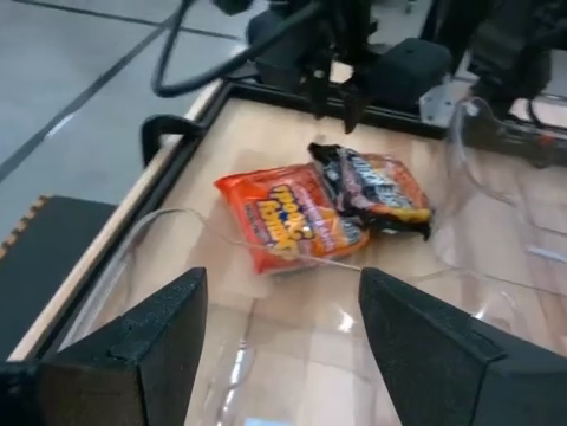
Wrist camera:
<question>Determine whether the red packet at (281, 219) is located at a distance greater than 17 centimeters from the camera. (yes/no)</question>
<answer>Yes</answer>
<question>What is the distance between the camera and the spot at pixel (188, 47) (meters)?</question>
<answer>Roughly 2.527 meters.</answer>
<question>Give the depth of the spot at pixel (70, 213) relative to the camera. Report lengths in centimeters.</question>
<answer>Maybe 140.3 centimeters.</answer>
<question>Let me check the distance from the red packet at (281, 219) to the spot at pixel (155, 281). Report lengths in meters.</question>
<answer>roughly 0.132 meters</answer>
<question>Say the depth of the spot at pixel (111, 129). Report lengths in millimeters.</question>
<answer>Approximately 1823 millimeters.</answer>
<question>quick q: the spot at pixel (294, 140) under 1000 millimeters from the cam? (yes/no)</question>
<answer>Yes</answer>
